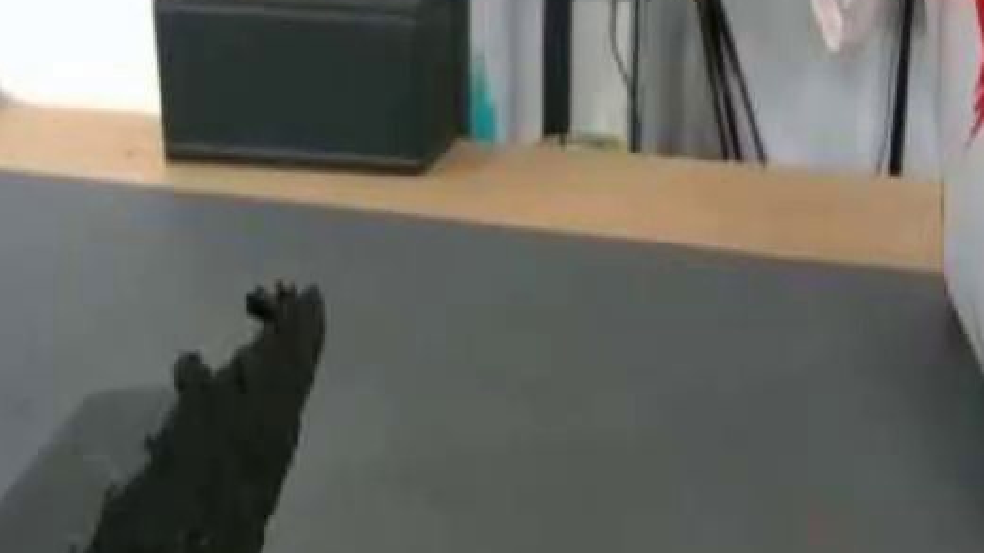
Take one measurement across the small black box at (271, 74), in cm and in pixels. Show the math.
Physical size: about 21.6 cm
Opposite edges: (159, 68), (455, 85)
Apparent size = sqrt((455 - 159)^2 + (85 - 68)^2) = 296 px
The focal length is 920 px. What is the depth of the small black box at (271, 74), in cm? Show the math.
Depth = focal length * physical size / apparent size = 920 * 21.6 / 296 = 67.1 cm
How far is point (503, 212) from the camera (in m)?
0.622
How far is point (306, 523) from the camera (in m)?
0.319
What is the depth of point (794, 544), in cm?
31.2
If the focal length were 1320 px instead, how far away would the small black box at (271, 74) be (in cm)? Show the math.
Depth = focal length * physical size / apparent size = 1320 * 21.6 / 296 = 96.3 cm
